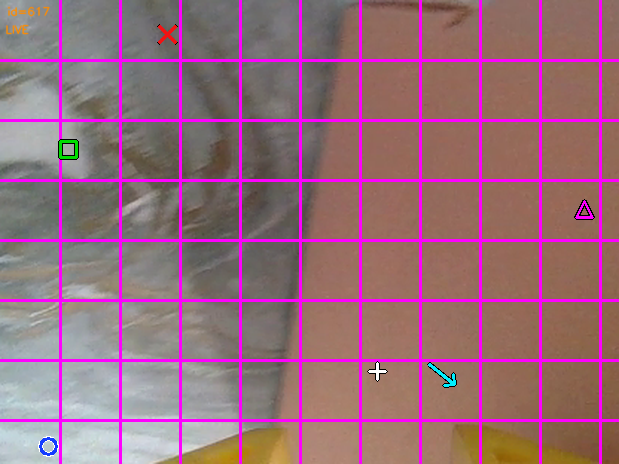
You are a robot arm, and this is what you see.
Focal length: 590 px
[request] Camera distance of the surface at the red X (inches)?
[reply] roughly 5.1 inches
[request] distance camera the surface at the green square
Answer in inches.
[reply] roughly 4.9 inches
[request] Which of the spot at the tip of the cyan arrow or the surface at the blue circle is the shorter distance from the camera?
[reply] the spot at the tip of the cyan arrow
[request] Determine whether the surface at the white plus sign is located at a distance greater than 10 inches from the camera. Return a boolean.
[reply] false
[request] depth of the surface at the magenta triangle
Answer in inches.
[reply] roughly 3.0 inches
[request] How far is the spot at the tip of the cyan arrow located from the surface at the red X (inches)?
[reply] roughly 3.7 inches
